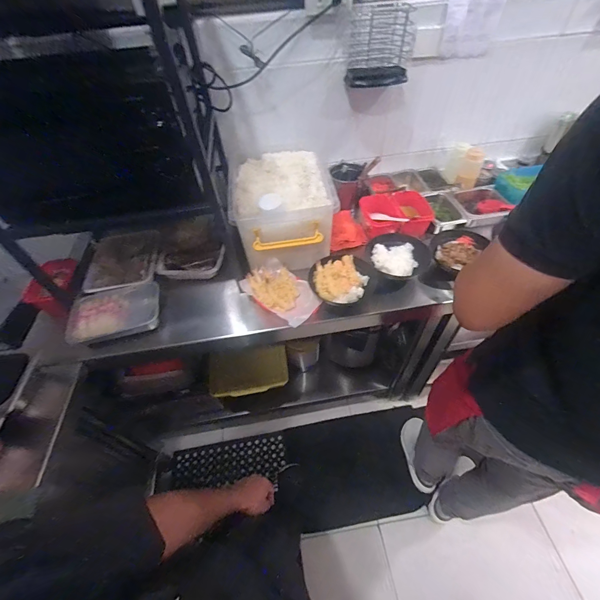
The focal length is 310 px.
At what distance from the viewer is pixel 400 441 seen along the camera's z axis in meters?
1.367

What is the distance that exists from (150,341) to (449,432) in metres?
0.823

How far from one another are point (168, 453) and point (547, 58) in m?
1.914

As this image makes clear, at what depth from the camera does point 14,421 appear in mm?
661

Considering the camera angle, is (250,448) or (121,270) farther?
(250,448)

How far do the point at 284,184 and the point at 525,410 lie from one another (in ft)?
2.701

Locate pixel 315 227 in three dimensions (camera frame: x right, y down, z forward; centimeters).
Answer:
(4.2, -19.5, 82.3)

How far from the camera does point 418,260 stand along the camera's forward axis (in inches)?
35.39

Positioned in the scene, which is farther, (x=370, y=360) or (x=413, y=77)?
(x=370, y=360)

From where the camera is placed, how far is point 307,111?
100.4 centimetres

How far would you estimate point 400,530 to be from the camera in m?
1.175

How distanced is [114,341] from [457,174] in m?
1.230

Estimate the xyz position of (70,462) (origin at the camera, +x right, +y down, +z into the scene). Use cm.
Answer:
(-70.6, 50.0, 94.8)

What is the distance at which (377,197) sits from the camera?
1.056 metres

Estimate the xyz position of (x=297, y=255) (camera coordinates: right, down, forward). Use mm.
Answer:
(-8, -130, 905)

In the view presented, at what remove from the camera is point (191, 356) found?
1092mm

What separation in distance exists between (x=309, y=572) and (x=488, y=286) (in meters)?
1.188

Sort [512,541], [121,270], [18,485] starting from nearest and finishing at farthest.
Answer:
1. [18,485]
2. [121,270]
3. [512,541]

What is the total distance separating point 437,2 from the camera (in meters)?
0.831

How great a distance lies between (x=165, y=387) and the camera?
106.8 cm

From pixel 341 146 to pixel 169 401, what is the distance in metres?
1.122

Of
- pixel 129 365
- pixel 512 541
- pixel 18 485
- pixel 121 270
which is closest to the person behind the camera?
pixel 18 485

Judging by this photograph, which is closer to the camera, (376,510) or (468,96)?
(468,96)
